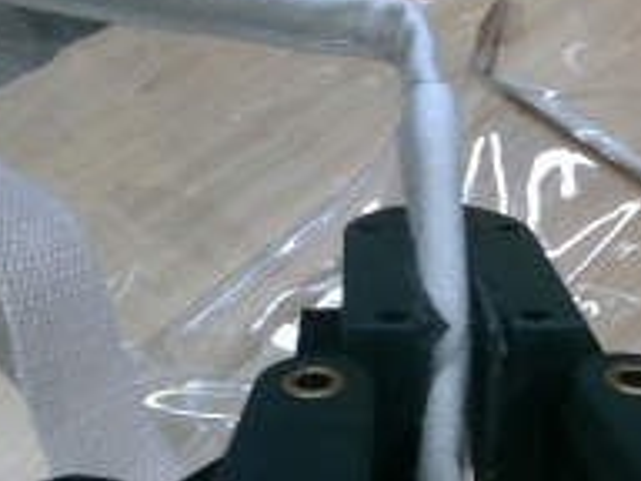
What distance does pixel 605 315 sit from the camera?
28.7 centimetres

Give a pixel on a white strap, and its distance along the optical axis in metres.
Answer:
(38, 332), 0.151 metres

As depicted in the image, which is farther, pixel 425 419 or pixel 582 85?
pixel 582 85

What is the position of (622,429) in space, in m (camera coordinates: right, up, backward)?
(0.029, -0.018, -0.067)

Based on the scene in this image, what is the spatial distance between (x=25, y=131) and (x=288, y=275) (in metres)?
0.157

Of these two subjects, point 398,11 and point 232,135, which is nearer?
point 398,11

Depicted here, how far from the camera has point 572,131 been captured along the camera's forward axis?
0.337 metres

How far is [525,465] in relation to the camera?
8.4cm

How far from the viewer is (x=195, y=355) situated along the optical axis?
0.980ft

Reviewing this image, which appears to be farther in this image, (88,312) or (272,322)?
(272,322)

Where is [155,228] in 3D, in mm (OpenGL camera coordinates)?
(-73, 5, -334)

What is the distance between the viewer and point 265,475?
6.4 centimetres

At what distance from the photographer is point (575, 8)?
1.239 ft

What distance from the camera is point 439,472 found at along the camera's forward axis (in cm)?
8.4

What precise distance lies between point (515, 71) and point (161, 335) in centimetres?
21.1

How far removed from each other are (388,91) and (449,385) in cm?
29.0

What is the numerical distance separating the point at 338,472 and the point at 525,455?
0.100 ft

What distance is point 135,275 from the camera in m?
0.322
